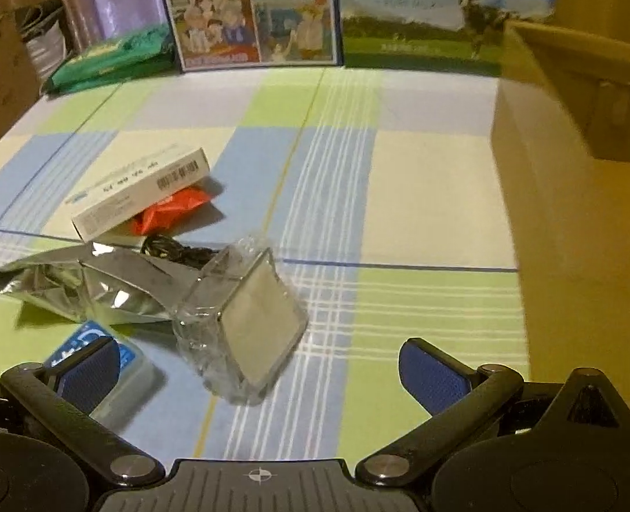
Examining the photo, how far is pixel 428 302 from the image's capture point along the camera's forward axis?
0.936 ft

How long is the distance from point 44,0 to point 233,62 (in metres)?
1.314

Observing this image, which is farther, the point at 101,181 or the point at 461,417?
the point at 101,181

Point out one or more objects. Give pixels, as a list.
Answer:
- clear case [243, 326]

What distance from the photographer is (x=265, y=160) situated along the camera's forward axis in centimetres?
39.7

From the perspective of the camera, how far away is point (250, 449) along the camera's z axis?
22.5 cm

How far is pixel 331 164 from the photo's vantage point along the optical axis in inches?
15.25

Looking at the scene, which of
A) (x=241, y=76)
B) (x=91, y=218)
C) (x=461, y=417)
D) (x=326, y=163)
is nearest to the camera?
(x=461, y=417)

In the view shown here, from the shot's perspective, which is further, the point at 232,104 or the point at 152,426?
the point at 232,104

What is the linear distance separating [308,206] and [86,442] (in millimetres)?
304

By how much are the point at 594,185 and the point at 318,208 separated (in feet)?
0.729

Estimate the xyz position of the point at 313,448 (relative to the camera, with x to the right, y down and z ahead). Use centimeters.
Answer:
(0.1, 10.6, 22.4)

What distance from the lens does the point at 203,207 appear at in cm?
35.9

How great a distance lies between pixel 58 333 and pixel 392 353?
0.235 m

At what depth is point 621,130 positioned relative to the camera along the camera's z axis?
0.345 m

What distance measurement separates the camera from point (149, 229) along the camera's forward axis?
0.321 metres

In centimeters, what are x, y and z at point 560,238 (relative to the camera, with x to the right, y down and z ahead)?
(13.4, -0.8, 21.0)

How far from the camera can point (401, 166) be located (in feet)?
1.254
